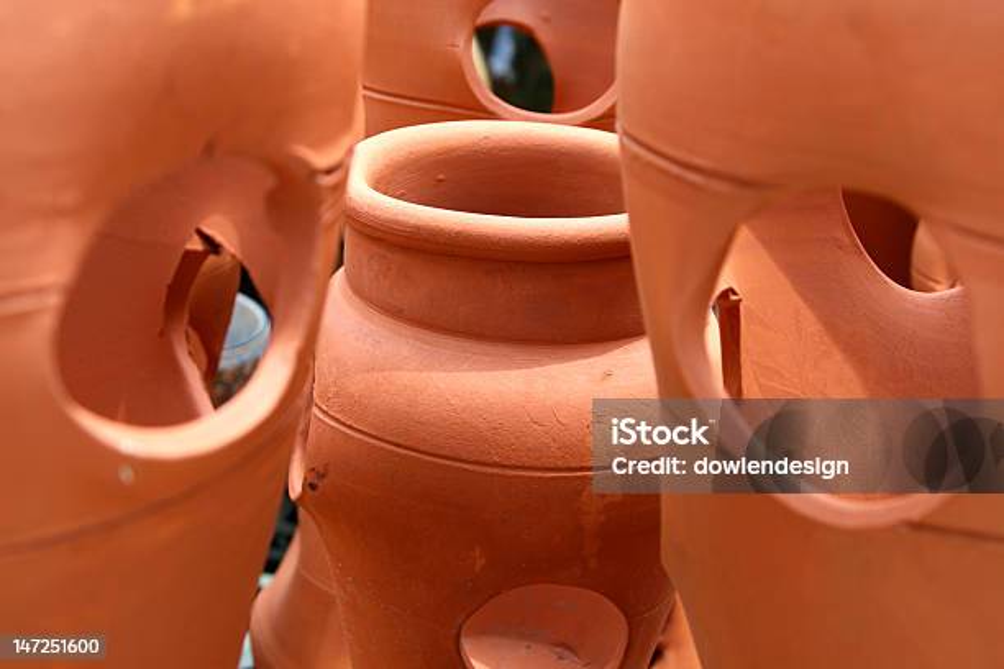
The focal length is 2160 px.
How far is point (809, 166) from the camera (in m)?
0.87
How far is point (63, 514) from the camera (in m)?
0.88
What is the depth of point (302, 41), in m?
0.89
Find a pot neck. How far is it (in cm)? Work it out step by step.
Position in the image: (496, 291)
Opposite edges: (345, 271), (640, 314)
Apparent size = √((640 − 345)² + (314 − 271)²) = 298 px
True size ≈ 15.5 cm
Distance from the camera = focal length × true size / apparent size = 2160 × 15.5 / 298 = 112.3 cm
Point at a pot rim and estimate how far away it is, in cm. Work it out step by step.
Position in the image: (481, 225)
Opposite edges: (350, 182), (625, 215)
Apparent size = √((625 − 350)² + (215 − 182)²) = 277 px
True size ≈ 14.2 cm
Distance from the camera = focal length × true size / apparent size = 2160 × 14.2 / 277 = 110.7 cm
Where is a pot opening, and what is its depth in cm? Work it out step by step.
Position in the image: (506, 177)
Opposite edges: (374, 171), (617, 181)
Apparent size = √((617 − 374)² + (181 − 171)²) = 243 px
True size ≈ 14.3 cm
Distance from the camera = focal length × true size / apparent size = 2160 × 14.3 / 243 = 127.1 cm
